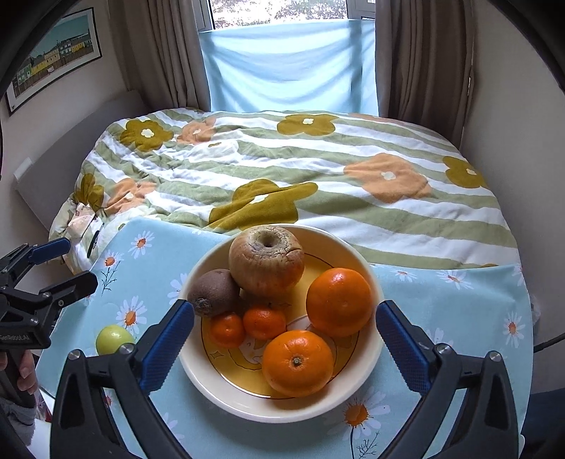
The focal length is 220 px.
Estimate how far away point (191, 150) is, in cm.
88.7
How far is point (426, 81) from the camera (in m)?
0.747
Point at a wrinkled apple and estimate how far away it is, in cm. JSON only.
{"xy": [267, 260], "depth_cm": 17.9}
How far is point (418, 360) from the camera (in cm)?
6.1
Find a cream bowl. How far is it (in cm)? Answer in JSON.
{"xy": [198, 374], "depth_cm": 15.4}
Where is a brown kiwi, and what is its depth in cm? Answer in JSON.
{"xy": [214, 291], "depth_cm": 17.9}
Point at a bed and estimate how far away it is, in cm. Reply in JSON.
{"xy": [318, 170], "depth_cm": 66.7}
